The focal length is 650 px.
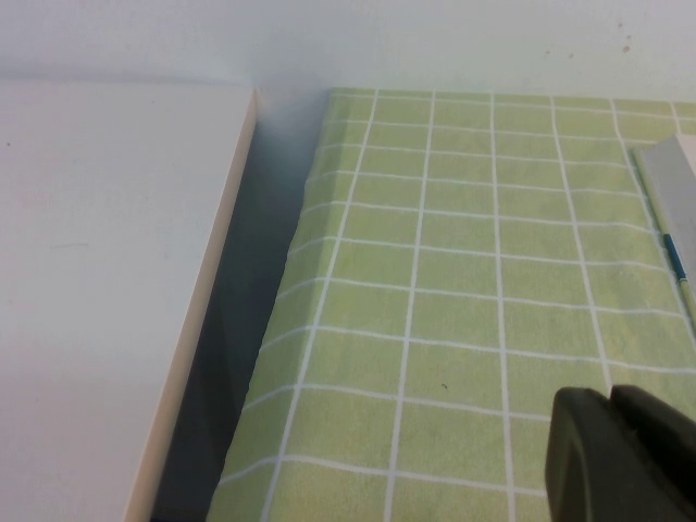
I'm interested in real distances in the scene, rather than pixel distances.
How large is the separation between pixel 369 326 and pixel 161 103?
11.46 inches

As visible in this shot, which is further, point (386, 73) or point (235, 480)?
point (386, 73)

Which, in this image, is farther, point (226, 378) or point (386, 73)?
point (226, 378)

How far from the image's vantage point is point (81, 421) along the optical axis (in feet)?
0.953

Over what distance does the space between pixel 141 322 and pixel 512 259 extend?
20.3 cm

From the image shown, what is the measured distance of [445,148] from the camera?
0.461m

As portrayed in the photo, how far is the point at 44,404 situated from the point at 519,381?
0.705ft

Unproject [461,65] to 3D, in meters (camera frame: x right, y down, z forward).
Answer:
(0.091, -0.159, 0.510)

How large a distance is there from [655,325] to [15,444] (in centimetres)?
30.2

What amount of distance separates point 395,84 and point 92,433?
35.6cm

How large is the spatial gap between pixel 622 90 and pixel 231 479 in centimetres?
42.3

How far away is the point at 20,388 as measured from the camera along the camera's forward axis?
0.303 metres

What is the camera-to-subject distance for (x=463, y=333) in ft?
1.065

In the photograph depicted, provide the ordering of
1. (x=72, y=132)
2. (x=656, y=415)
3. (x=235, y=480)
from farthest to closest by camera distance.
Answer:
(x=72, y=132), (x=235, y=480), (x=656, y=415)

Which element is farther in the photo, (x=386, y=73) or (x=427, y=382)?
(x=386, y=73)

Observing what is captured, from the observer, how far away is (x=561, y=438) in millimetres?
107

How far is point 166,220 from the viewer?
401mm

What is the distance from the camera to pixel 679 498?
77mm

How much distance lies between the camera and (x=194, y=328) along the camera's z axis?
0.345m

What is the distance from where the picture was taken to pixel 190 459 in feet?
2.654

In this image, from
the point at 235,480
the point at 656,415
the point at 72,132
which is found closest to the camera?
the point at 656,415

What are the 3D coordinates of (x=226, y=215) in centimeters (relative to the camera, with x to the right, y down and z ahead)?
(-7.5, -3.6, 42.5)

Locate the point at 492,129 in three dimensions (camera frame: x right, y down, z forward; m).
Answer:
(0.108, -0.103, 0.481)
